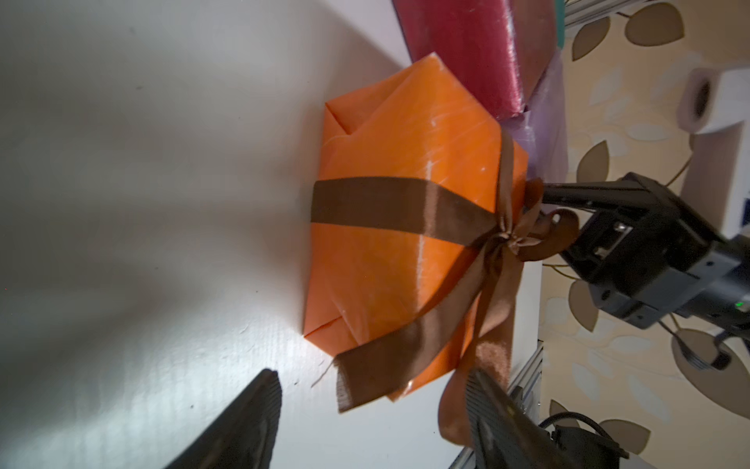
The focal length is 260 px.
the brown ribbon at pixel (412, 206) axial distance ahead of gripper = 0.038 m
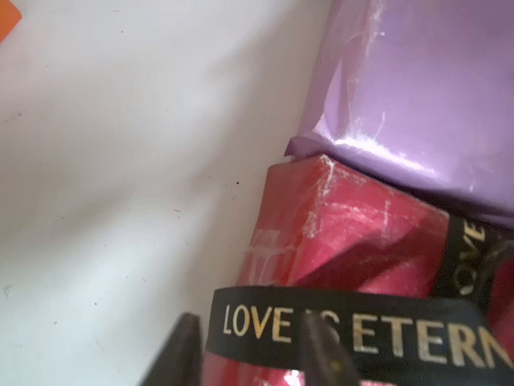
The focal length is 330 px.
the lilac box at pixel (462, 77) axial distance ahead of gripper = 0.083 m
